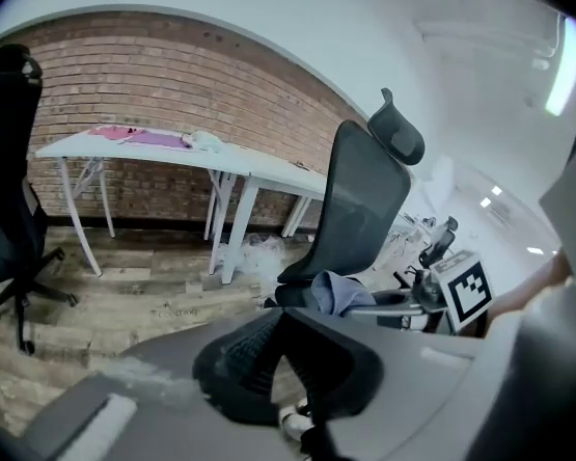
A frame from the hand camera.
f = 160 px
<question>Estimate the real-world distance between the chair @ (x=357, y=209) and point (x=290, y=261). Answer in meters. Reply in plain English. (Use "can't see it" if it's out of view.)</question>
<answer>The distance separating the chair @ (x=357, y=209) and point (x=290, y=261) is roughly 1.007 m.</answer>
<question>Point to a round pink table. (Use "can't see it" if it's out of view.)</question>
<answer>can't see it</answer>
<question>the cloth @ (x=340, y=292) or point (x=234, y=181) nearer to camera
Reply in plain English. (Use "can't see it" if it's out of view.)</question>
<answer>Comparing the cloth @ (x=340, y=292) and point (x=234, y=181), the smaller distance from the camera belongs to the cloth @ (x=340, y=292).</answer>
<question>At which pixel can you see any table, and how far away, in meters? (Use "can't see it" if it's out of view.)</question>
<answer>(x=149, y=151), 0.368 m</answer>
